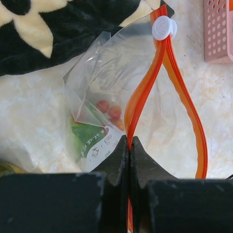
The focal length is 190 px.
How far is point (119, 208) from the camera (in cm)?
5.6
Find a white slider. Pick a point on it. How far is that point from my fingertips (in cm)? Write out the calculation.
Where the fingertips would meet: pixel (131, 141), depth ≈ 14.9 cm
White slider: pixel (165, 27), depth ≈ 12.5 cm
Forward = object depth − fingertip depth = 12.5 − 14.9 = -2.4 cm
Right of the fingertips ≈ 2.2 cm
Down from the fingertips ≈ -7.9 cm
Straight-line distance = √(forward² + right² + down²) = √((-2.4)² + 2.2² + (-7.9)²) = 8.5 cm
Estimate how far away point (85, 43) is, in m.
0.306
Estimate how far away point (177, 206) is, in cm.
3.1
